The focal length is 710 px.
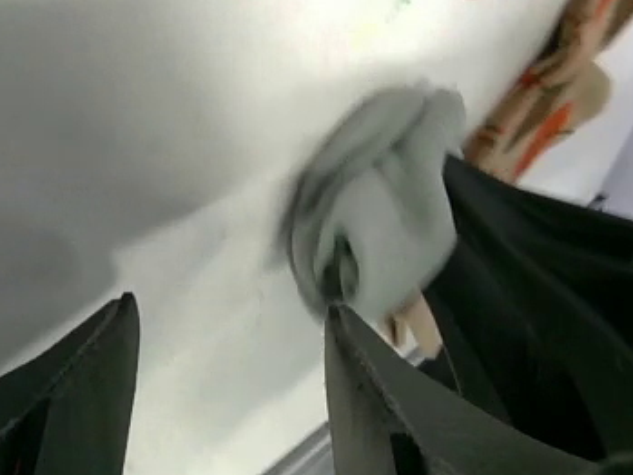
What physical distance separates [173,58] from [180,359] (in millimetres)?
95

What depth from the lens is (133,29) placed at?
123 mm

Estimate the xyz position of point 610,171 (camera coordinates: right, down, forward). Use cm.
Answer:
(29.2, -6.6, 73.0)

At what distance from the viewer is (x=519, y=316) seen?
20.6 centimetres

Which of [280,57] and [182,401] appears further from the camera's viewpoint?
[182,401]

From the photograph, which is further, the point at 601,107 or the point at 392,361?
the point at 601,107

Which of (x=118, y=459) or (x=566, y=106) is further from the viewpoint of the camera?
(x=566, y=106)

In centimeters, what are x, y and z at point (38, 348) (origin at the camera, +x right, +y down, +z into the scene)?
(-5.9, 2.4, 14.7)

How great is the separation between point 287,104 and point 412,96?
0.06m

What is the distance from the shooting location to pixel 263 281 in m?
0.22

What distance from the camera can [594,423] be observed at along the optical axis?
18.5 centimetres

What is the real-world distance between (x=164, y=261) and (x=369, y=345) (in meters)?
0.07

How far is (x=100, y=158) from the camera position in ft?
0.44

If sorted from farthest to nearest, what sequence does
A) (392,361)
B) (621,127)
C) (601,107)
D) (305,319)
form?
(621,127)
(601,107)
(305,319)
(392,361)

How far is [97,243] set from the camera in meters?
0.14

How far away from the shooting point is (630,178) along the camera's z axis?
72.2 centimetres

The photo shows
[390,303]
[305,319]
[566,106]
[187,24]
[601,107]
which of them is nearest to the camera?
[187,24]

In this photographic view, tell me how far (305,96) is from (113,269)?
0.216ft

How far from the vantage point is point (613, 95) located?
1.670 ft

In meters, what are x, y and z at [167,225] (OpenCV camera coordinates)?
(-0.034, -0.003, 0.162)

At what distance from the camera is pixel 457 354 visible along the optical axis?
0.22 m

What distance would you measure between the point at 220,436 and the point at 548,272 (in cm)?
12.6

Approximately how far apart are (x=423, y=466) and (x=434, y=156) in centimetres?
14.9
